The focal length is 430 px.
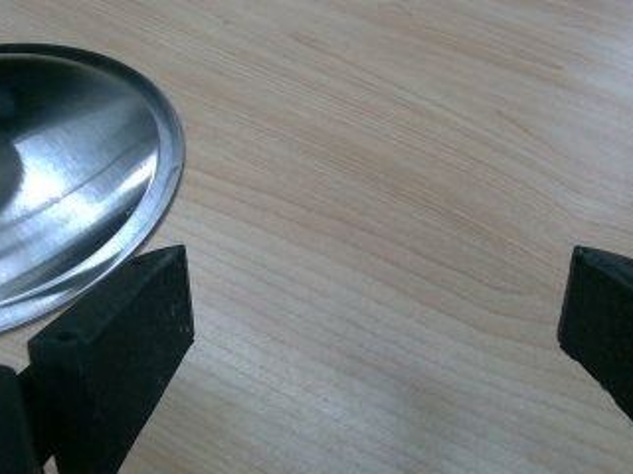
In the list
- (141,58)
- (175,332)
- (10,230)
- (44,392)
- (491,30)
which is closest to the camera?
(44,392)

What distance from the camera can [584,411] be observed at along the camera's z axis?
0.133 meters

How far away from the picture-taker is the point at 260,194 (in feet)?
0.555

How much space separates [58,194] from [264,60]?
11.2 cm

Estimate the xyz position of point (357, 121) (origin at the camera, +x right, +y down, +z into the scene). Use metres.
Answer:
(0.019, -0.053, 0.195)

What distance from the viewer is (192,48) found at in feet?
0.700

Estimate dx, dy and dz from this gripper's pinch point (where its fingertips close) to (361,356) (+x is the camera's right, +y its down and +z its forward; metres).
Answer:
(0.000, 0.030, 0.026)

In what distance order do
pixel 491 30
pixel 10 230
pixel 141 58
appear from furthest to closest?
1. pixel 491 30
2. pixel 141 58
3. pixel 10 230

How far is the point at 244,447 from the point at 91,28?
0.208 m

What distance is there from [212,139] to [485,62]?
15.1cm

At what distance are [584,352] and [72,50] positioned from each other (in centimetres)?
22.7

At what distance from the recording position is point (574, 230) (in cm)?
17.1

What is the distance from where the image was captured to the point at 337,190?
0.173m

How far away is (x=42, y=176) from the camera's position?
6.28 inches

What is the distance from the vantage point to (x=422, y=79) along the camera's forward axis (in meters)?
0.214

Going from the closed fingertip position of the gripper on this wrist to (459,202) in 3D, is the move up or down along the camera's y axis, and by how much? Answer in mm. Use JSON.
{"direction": "up", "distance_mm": 23}

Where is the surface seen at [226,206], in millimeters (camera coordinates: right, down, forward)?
(-34, -12, 166)

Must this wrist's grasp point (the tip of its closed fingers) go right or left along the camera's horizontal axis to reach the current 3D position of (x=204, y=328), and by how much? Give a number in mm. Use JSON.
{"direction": "left", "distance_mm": 50}

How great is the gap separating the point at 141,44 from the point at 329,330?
0.169 m

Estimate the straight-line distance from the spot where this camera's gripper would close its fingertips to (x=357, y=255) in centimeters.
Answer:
4.6

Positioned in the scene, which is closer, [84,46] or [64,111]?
[64,111]

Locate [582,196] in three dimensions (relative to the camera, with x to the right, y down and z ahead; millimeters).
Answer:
(116, -18, 180)

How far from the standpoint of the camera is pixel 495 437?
5.01 inches

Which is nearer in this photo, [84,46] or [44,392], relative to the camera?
[44,392]

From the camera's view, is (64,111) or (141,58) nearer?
(64,111)

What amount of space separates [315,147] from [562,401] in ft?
0.433

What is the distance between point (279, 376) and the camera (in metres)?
0.134
